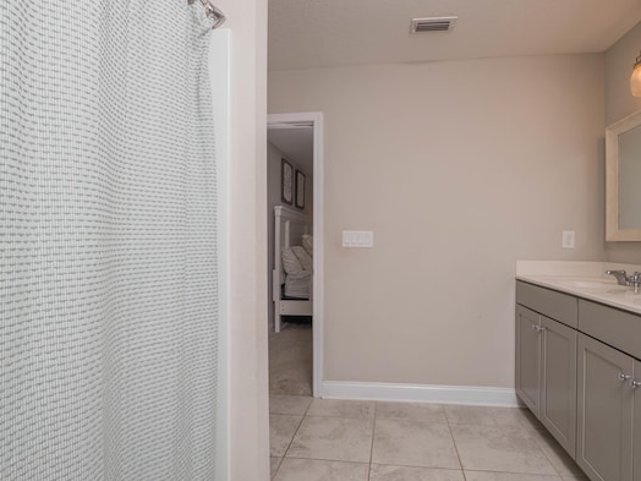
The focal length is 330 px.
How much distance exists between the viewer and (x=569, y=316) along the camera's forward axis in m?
1.51

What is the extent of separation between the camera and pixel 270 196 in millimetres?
4215

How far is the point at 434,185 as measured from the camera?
2.25 meters

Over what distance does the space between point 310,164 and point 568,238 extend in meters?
4.10

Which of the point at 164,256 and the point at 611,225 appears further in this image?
the point at 611,225

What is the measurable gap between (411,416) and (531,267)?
4.09 ft

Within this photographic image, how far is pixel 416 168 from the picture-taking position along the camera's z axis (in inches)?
89.3

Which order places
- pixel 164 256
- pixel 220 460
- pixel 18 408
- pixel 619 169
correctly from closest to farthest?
pixel 18 408, pixel 164 256, pixel 220 460, pixel 619 169

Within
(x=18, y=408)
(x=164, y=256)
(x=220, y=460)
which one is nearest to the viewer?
(x=18, y=408)

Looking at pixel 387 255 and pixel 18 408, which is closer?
pixel 18 408

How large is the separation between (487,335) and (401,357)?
0.60 m

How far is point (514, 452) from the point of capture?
1.68m

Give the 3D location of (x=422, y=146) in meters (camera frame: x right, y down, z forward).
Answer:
(0.72, -0.66, 2.26)

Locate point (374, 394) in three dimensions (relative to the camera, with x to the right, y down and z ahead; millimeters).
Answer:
(385, 1070, 2279)

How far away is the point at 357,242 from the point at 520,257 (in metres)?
1.09

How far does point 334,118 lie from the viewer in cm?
235

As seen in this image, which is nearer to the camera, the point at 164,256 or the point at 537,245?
the point at 164,256

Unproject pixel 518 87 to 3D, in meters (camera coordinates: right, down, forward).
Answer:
(1.34, -1.03, 2.17)

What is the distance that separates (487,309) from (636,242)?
887 mm

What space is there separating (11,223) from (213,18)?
0.88 meters

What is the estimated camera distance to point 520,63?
7.10 ft

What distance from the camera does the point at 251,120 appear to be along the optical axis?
3.63 feet

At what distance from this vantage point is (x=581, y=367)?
141 cm
